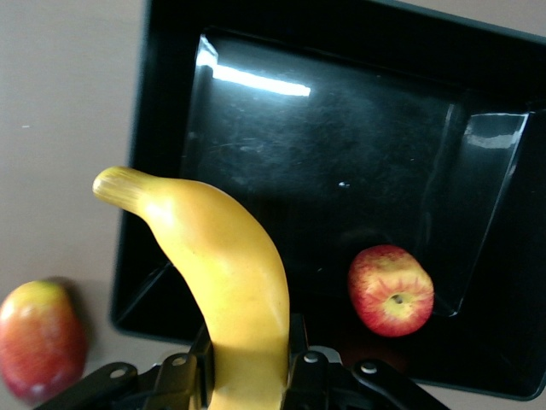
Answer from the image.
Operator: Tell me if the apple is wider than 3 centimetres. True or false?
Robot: true
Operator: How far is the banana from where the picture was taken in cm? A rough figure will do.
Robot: 12 centimetres
